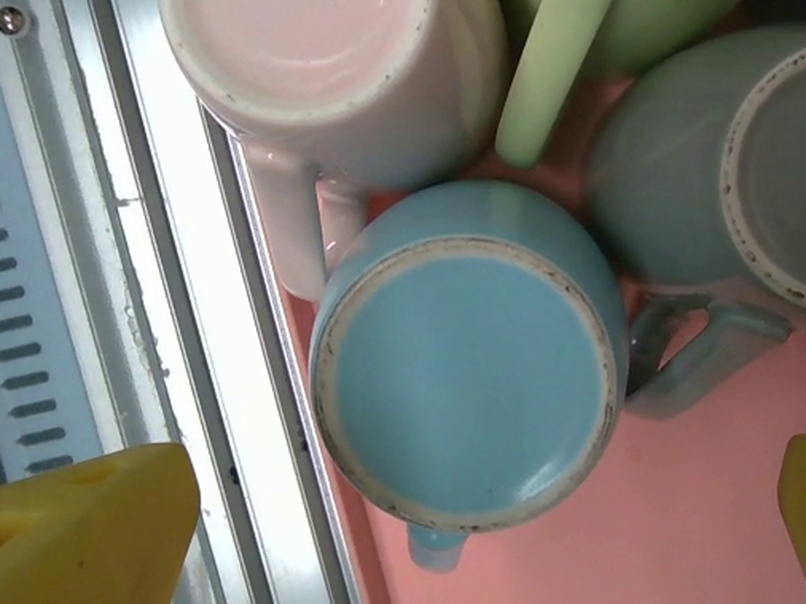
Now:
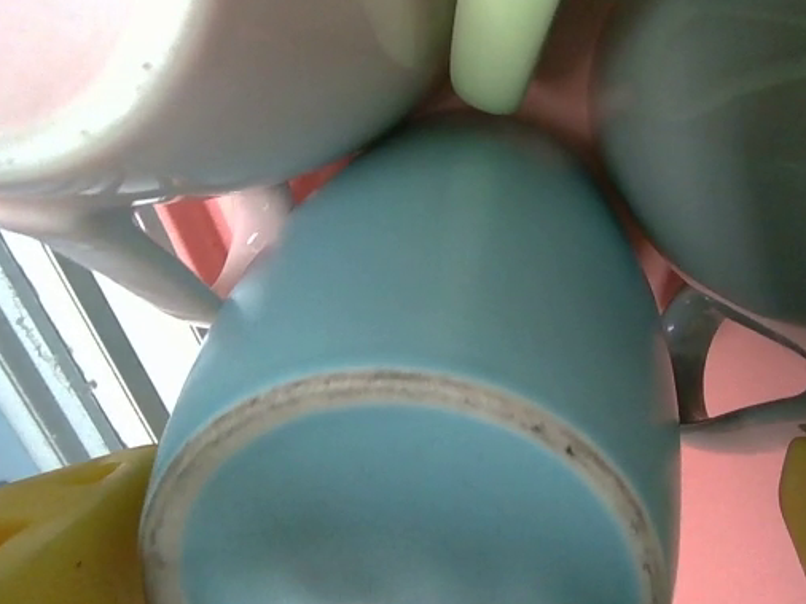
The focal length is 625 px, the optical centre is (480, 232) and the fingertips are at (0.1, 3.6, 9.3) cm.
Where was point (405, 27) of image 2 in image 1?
[476, 97]
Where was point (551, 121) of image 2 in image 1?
[552, 190]
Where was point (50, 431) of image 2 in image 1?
[120, 410]
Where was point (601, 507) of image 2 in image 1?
[582, 325]
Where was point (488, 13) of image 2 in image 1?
[528, 92]
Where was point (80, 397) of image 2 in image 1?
[153, 382]
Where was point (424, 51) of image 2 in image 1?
[478, 123]
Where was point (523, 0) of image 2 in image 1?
[549, 86]
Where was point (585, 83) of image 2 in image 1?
[577, 170]
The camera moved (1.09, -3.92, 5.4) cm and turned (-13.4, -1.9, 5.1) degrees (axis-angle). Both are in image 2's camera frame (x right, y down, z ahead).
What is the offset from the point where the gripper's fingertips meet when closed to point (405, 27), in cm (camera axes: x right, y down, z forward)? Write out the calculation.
In image 1: (476, 97)
Lens distortion: small
Without the rotation = (476, 97) rotated by (13.4, 1.9, -5.1) degrees = (477, -67)
Shift in y = -67 − 27 = -94 px
Pixels from centre = -67 − 232 = -299 px
Depth = (focal length × move down − pixels from centre × move ahead) / shift = (625 × (-3.92) − (-299) × 5.4) / (-94) = (-2450 − (-1614.6)) / (-94) = -835.4 / (-94) = 8.9 cm
Right of the camera = (x − centre x) × depth / focal length = (405 − 480) × 8.9 / 625 = -1.1 cm
Down from the camera = (y − centre y) × depth / focal length = (27 − 232) × 8.9 / 625 = -2.9 cm
From the fingertips = (right, down, depth) − fingertips = (-1.1, -2.9, 8.9) − (0.1, 3.6, 9.3) = (-1.2, -6.5, -0.4) cm
If I closed now, would that point be between the fingertips? no
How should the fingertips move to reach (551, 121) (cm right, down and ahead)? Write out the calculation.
In image 1: (552, 190)
Lens distortion: small
Without the rotation = (552, 190) rotated by (13.4, 1.9, -5.1) degrees = (566, 30)
Shift in y = 30 − 121 = -91 px
Pixels from centre = 30 − 232 = -202 px
Depth = (focal length × move down − pixels from centre × move ahead) / shift = (625 × (-3.92) − (-202) × 5.4) / (-91) = (-2450 − (-1090.8)) / (-91) = -1359.2 / (-91) = 14.9 cm
Right of the camera = (x − centre x) × depth / focal length = (551 − 480) × 14.9 / 625 = 1.7 cm
Down from the camera = (y − centre y) × depth / focal length = (121 − 232) × 14.9 / 625 = -2.6 cm
From the fingertips = (right, down, depth) − fingertips = (1.7, -2.6, 14.9) − (0.1, 3.6, 9.3) = (1.6, -6.2, 5.6) cm
If I closed now, would that point be between the fingertips? no
